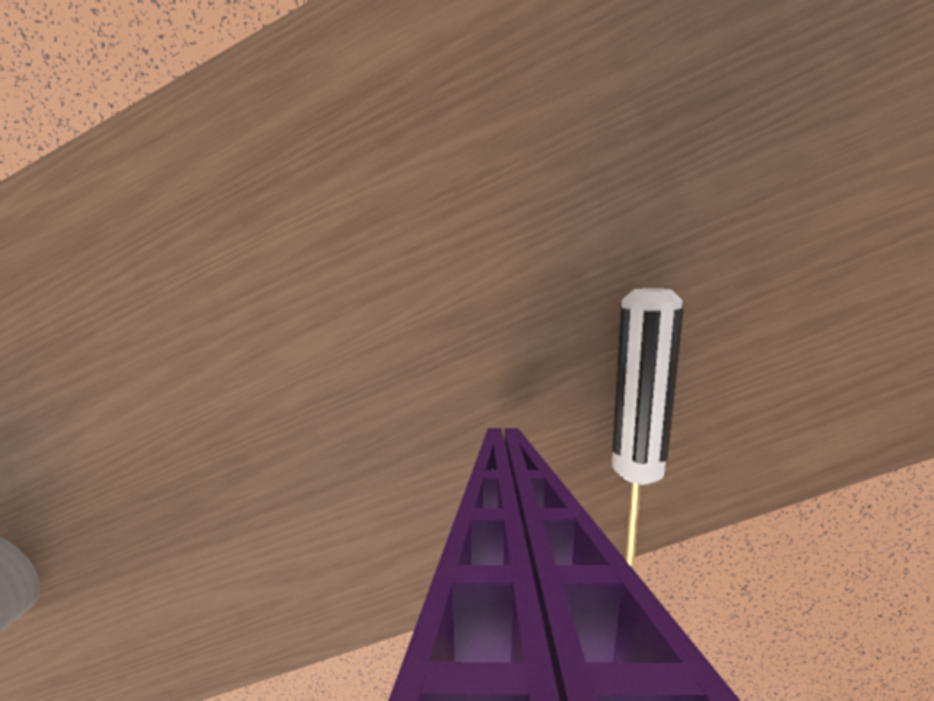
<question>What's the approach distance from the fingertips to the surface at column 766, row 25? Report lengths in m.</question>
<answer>Moving straight along its axis, the tool tip reaches the level of the surface at column 766, row 25 after 0.013 meters.</answer>
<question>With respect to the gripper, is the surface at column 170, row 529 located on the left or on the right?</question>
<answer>To center on the surface at column 170, row 529, the arm must translate left.</answer>
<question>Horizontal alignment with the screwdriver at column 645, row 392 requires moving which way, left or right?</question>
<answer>Relative to the end effector, the screwdriver at column 645, row 392 falls on the right.</answer>
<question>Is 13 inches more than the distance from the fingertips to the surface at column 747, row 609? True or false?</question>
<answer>true</answer>
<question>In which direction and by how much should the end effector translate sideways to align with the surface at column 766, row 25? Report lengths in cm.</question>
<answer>The side offset from the fingertips to the surface at column 766, row 25 works out to 7.1 centimeters right.</answer>
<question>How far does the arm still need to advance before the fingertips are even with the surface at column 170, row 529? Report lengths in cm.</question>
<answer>In the gripper's forward direction, the gap from the tips to the surface at column 170, row 529 measures 1.2 centimeters.</answer>
